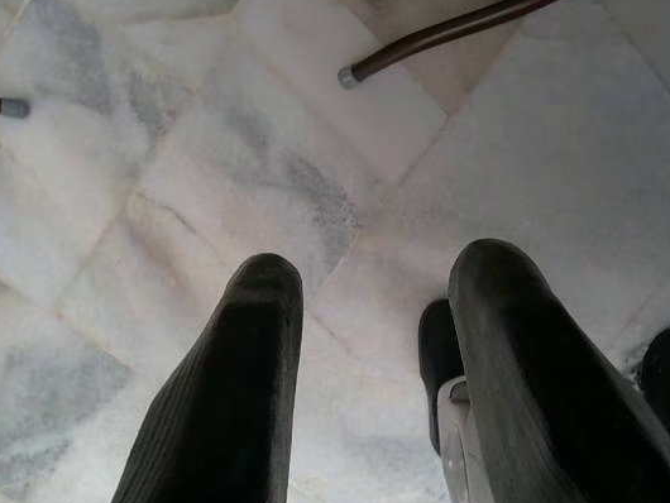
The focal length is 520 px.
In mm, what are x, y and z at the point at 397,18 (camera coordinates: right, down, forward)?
(81, -304, 663)

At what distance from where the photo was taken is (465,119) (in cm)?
65.3

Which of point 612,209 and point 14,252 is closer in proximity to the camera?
point 612,209

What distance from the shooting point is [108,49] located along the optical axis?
707 mm

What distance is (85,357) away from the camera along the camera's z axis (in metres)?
0.71

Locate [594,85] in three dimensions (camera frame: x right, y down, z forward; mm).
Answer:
(327, -209, 636)

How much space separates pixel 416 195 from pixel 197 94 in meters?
0.33

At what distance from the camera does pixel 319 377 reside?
0.68 m

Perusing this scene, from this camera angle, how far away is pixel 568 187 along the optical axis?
641 millimetres

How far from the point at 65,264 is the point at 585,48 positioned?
0.75 meters

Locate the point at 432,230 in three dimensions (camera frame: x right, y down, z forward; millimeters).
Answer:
(126, -27, 661)

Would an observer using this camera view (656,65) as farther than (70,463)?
No

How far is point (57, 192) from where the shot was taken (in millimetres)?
716

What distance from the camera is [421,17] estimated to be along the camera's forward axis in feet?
2.16

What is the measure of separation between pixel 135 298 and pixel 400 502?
17.40 inches

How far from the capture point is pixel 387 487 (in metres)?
0.66

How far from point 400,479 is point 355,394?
0.12m

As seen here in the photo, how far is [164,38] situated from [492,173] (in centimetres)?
47.6

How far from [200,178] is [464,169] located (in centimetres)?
35.0

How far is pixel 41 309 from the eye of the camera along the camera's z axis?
71.8 centimetres
